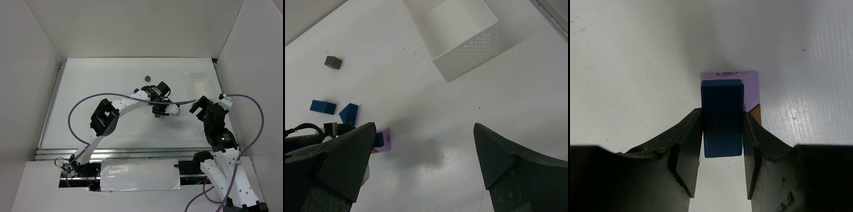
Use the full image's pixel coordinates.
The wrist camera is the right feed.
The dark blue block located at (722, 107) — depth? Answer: 0.138 m
